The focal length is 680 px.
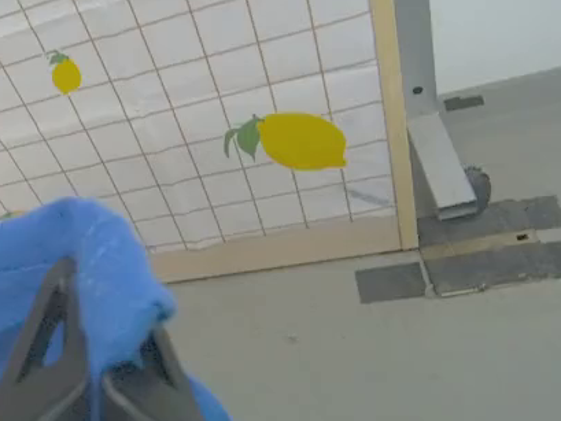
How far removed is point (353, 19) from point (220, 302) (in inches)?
15.63

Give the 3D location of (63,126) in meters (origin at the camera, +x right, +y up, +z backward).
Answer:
(-0.224, 0.090, -0.696)

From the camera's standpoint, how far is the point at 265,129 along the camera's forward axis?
0.721 meters

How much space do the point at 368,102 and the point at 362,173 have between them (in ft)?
0.309

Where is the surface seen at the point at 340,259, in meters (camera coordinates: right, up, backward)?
(0.069, -0.060, -0.886)

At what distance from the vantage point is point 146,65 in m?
0.653

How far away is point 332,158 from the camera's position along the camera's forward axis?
75.6 centimetres

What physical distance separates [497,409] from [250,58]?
0.406 m

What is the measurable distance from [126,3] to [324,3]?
172 mm

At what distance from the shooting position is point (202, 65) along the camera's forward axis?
0.659 m

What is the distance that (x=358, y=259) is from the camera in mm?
881

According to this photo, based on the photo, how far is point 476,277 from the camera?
829mm

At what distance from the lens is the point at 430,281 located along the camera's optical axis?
838 mm

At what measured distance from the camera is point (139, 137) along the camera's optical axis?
71.6 cm

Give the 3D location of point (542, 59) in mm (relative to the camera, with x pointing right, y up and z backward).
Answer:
(297, 179, -926)

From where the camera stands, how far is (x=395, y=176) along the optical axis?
0.782 meters

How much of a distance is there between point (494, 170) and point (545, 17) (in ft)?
0.594
